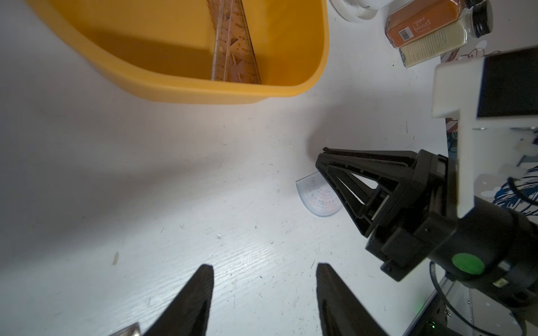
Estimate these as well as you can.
How far into the scene is the shallow yellow-orange plastic storage box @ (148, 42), counting from the camera? A rough figure will do. Maybe 0.14 m.
Work out how much the end effector should move sideways and vertically to point at the shallow yellow-orange plastic storage box. A rough figure will do. Correction is 0.08 m to the left and 0.10 m up.
